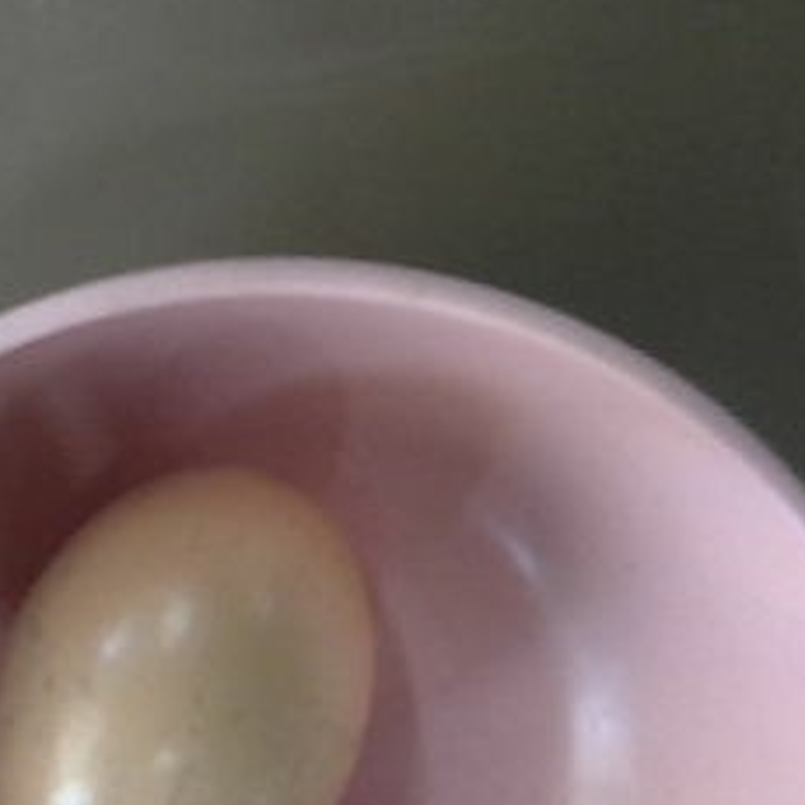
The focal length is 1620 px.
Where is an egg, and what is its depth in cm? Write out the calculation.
Pixel: (180, 705)
Edges: (1, 668), (354, 756)
Span in the image = sqrt((354 - 1)^2 + (756 - 668)^2) = 364 px
True span ≈ 4.2 cm
Depth = focal length * true span / span in the image = 1620 * 4.2 / 364 = 18.7 cm
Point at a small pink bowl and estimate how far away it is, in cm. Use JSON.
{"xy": [638, 659], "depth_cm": 18.8}
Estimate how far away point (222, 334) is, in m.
0.166
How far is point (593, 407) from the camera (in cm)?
16.0
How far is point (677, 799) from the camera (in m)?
0.188
